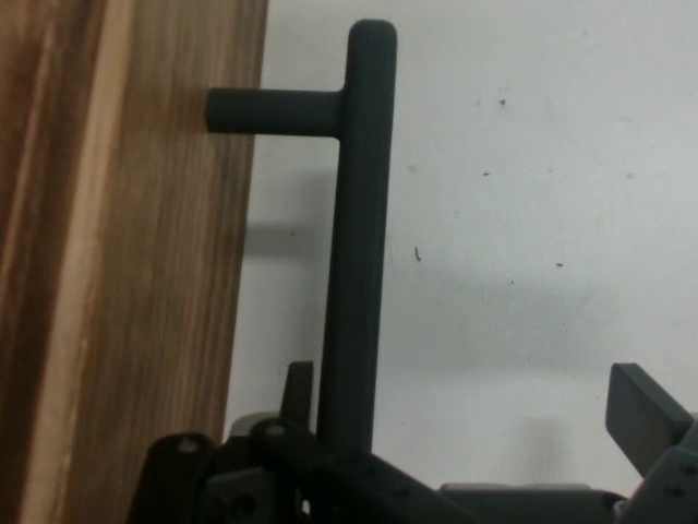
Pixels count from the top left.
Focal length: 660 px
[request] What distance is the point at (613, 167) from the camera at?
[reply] ~10.0 inches
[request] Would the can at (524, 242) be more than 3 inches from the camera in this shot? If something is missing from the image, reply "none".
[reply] none
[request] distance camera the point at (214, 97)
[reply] ~7.7 inches
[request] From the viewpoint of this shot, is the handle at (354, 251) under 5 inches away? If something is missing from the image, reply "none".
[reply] no
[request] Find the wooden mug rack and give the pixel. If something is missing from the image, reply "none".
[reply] none
